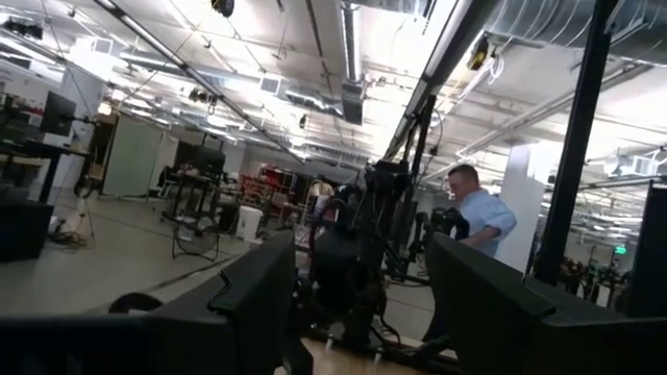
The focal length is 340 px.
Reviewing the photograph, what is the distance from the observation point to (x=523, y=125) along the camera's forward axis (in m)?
3.988

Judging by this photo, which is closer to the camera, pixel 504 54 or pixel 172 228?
pixel 504 54

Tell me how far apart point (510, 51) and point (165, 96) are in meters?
4.915

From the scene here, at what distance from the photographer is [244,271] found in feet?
0.245

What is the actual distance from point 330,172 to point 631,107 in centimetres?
370.3

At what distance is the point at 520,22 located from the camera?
2.030m

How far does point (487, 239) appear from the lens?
2.064 m

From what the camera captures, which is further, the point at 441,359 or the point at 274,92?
the point at 274,92

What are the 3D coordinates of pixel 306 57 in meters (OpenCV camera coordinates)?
(-0.351, -1.602, 4.067)

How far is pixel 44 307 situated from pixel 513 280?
2.856 m

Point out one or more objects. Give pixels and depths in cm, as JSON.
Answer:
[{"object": "person", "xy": [474, 218], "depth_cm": 211.4}]

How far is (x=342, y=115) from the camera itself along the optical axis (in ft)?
16.447

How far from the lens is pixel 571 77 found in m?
3.198

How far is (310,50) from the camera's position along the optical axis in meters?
3.876

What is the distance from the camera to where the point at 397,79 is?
394.1cm

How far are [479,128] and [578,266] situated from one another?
227.8 cm

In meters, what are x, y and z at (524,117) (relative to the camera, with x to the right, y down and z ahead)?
(2.191, -0.852, 3.894)

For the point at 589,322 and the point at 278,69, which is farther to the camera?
the point at 278,69
